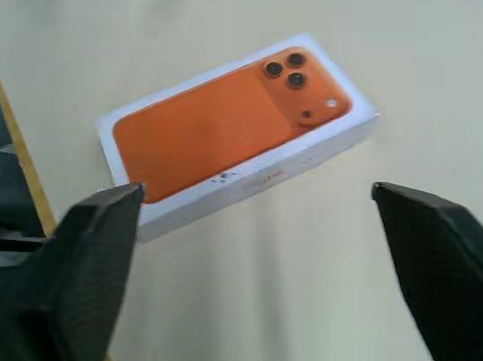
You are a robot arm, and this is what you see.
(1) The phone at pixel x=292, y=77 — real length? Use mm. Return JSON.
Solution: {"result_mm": 141}
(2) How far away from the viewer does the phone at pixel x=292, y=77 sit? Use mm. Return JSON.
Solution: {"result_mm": 226}
